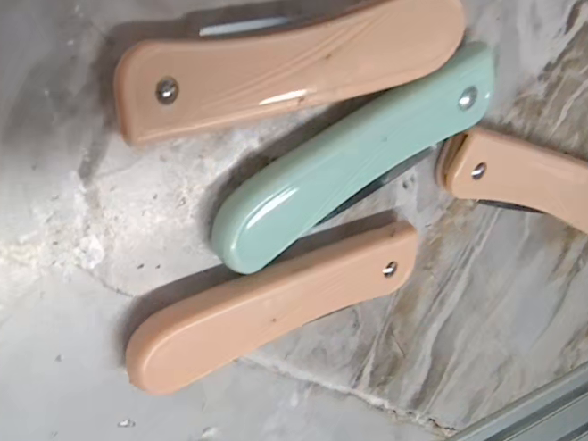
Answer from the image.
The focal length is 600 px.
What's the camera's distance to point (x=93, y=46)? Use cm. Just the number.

13.1

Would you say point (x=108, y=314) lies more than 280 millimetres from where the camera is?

no

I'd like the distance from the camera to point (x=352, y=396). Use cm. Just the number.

22.6

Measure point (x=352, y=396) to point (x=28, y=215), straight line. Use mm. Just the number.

139

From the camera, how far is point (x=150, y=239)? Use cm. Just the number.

15.6

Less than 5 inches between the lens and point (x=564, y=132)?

no

